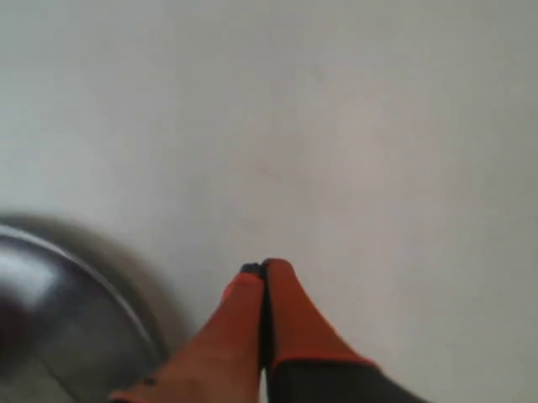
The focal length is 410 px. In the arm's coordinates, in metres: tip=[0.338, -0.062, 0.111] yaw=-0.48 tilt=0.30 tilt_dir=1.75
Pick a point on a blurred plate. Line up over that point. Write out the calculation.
Blurred plate: pixel (50, 311)
Where the gripper would land: (305, 211)
Error right in the picture ≈ -0.164 m
Error up in the picture ≈ -0.073 m
Picture right, in the arm's axes = (cos(yaw), sin(yaw)) = (cos(-0.48), sin(-0.48)) = (0.887, -0.462)
Picture up, in the arm's axes = (-sin(yaw), cos(yaw)) = (0.462, 0.887)
Move = error right · picture right + error up · picture up = -0.164 · (0.887, -0.462) + (-0.073) · (0.462, 0.887) = (-0.179, 0.011) m
New position = tip + move = (0.338, -0.062) + (-0.179, 0.011) = (0.159, -0.051) m
Length of the move = √((-0.179)² + 0.011²) = 0.179 m
Already lined up (within 0.02 m)? 0.179 ≥ 0.02, so no
